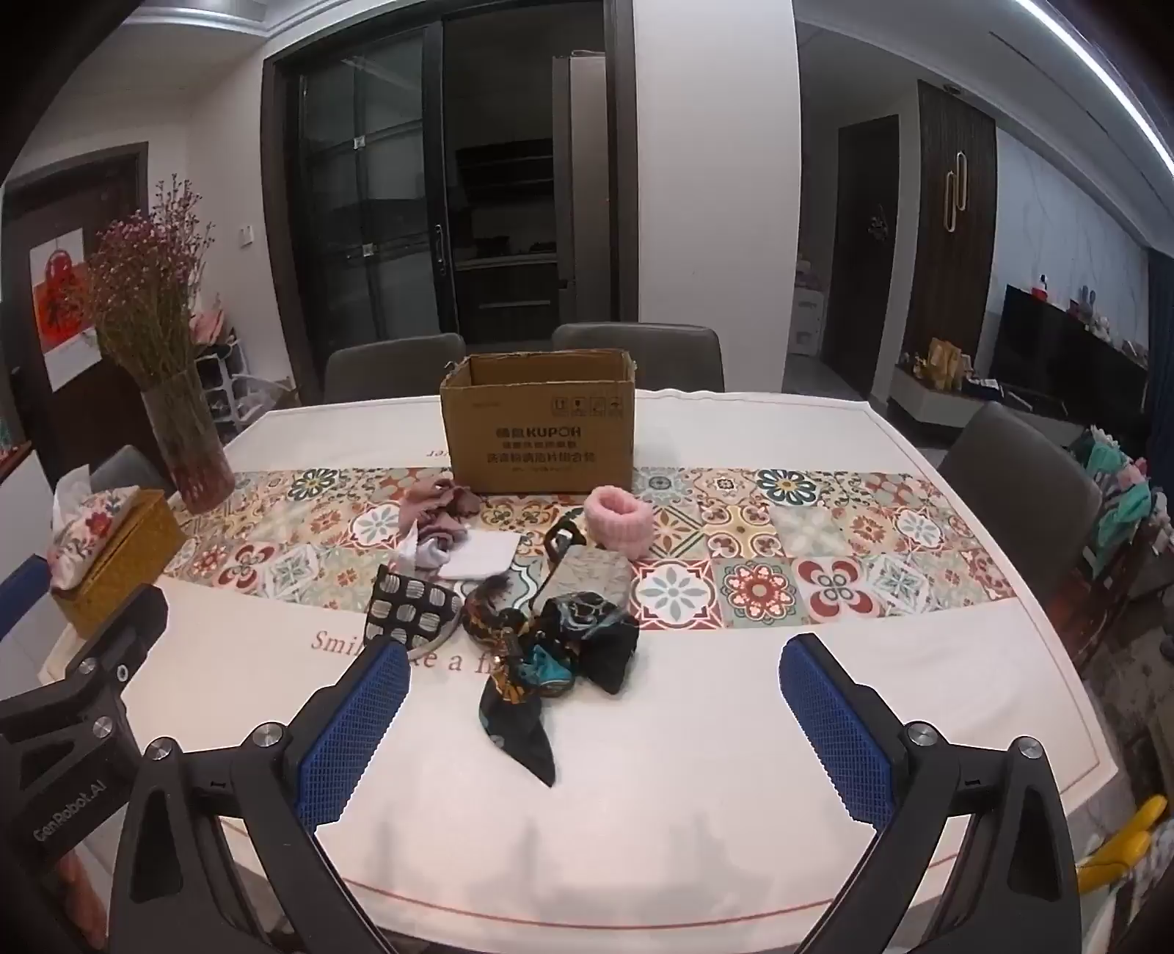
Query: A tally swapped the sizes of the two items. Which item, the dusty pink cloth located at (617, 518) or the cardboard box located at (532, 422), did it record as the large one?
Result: the dusty pink cloth
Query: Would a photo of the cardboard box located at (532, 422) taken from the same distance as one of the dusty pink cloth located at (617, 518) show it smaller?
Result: no
